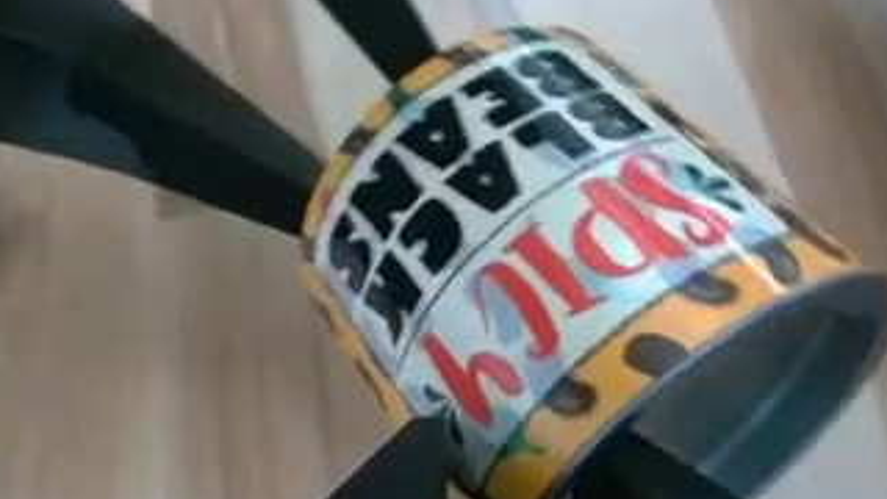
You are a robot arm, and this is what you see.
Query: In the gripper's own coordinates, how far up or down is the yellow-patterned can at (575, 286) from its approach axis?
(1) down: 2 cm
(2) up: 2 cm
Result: 2
